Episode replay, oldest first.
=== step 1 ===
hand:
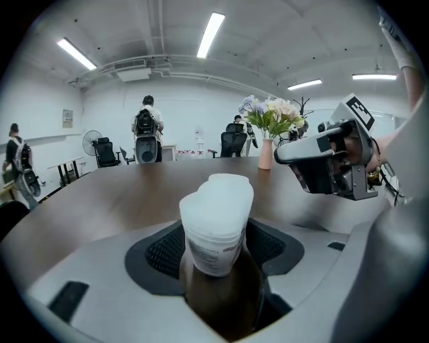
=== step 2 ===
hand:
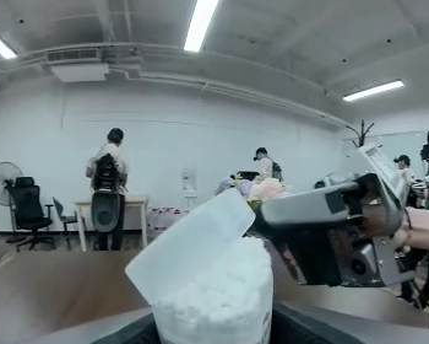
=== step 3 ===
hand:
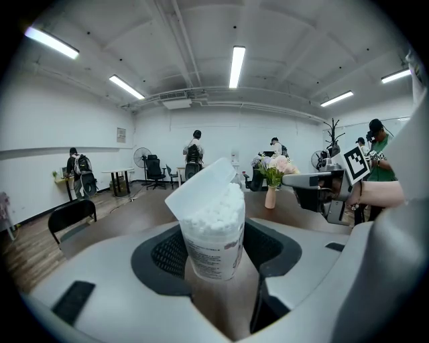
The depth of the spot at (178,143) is 3.41 metres.
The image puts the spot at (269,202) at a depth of 0.50 metres.
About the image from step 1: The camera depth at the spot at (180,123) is 2.82 metres.
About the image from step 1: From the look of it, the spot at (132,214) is 0.15 metres from the camera.
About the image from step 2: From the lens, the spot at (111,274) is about 0.46 metres away.
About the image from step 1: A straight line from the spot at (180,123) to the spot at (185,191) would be 3.12 metres long.
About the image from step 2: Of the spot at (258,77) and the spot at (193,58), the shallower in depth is the spot at (193,58).
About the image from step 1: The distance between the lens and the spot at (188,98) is 2.69 metres.
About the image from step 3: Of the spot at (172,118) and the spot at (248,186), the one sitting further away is the spot at (172,118).
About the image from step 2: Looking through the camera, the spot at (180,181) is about 3.39 metres away.
